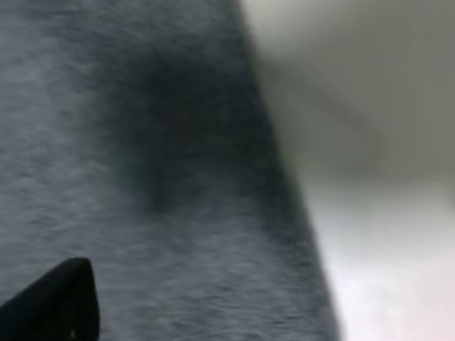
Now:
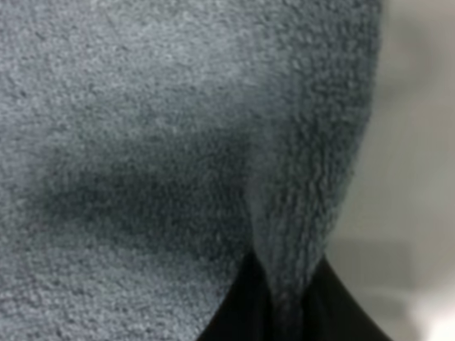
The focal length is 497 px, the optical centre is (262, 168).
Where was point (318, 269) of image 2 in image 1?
on the gripper
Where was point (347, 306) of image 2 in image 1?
on the gripper
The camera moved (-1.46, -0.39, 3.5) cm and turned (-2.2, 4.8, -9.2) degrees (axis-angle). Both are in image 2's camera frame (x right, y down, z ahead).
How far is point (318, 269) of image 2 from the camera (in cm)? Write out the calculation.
In image 1: it moves with the camera, so can't triangulate
Estimated depth: about 11.1 cm
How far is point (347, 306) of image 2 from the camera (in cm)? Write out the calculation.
In image 1: it moves with the camera, so can't triangulate
Estimated depth: about 9.6 cm
